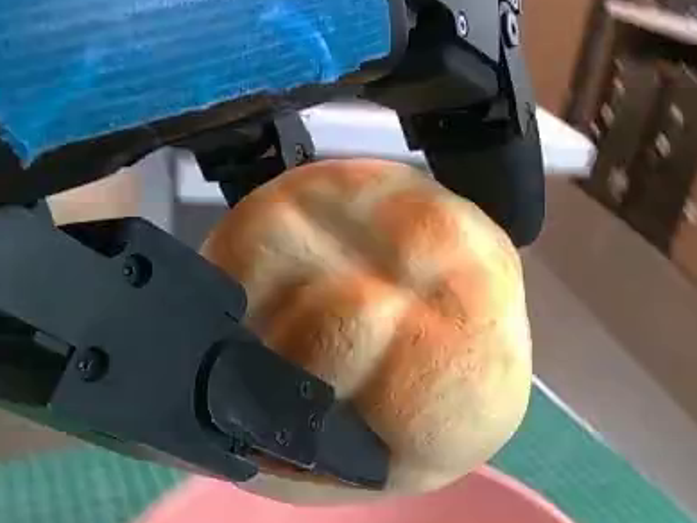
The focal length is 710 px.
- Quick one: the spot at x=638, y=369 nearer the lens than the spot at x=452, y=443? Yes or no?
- No
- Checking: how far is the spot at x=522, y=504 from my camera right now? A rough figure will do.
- Approximately 30 centimeters
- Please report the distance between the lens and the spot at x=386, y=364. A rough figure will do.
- Approximately 12 centimeters
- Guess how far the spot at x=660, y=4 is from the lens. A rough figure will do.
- Approximately 303 centimeters
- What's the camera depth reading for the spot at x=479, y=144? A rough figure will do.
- Approximately 16 centimeters
